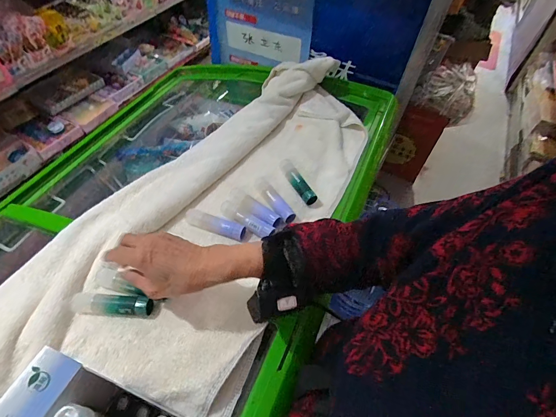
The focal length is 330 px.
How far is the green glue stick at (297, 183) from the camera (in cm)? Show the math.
Opposite edges: (282, 162), (314, 203)
Actual size ~ 9.1 cm
Size in the image = sqrt((314 - 282)**2 + (203 - 162)**2) = 52 px
Depth = focal length * actual size / size in the image = 330 * 9.1 / 52 = 57.8 cm
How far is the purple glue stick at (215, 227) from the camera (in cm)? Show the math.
Opposite edges: (185, 215), (245, 234)
Actual size ~ 9.8 cm
Size in the image = sqrt((245 - 185)**2 + (234 - 215)**2) = 63 px
Depth = focal length * actual size / size in the image = 330 * 9.8 / 63 = 51.3 cm
